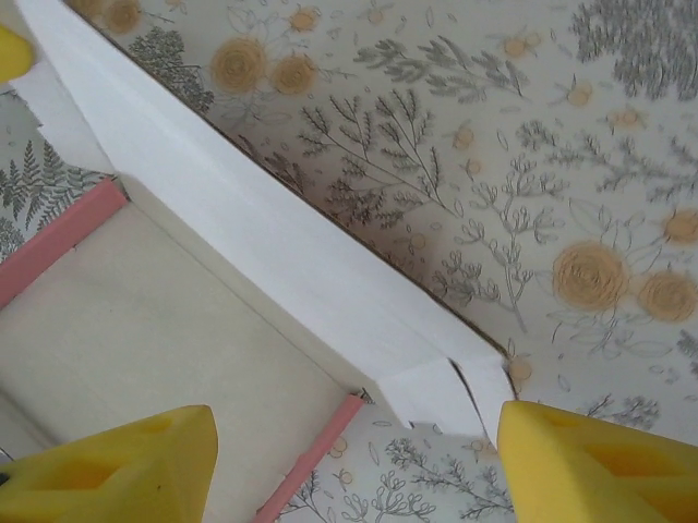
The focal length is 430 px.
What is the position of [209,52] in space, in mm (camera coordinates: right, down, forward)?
(-100, -146, 296)

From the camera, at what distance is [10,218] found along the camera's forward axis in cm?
32.2

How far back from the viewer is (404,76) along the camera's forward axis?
10.48 inches

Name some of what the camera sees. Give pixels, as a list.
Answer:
- paper box [252,251]

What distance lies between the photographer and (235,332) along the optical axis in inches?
10.27

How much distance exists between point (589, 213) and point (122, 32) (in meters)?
0.344

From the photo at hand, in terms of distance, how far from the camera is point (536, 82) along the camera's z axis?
0.250m

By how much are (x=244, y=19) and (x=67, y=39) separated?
0.169m

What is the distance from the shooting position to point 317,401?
25.7cm

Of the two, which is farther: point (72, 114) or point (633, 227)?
point (633, 227)

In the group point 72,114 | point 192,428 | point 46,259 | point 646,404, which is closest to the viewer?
point 192,428

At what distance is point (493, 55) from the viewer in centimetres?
25.6

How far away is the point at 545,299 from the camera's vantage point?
24.1 cm

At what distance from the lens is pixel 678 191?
0.230 meters

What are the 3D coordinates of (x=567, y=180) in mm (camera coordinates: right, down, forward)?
(124, -46, 243)

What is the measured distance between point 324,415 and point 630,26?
288 mm

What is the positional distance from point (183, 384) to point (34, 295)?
0.104 metres

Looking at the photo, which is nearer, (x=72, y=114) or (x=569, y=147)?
(x=72, y=114)
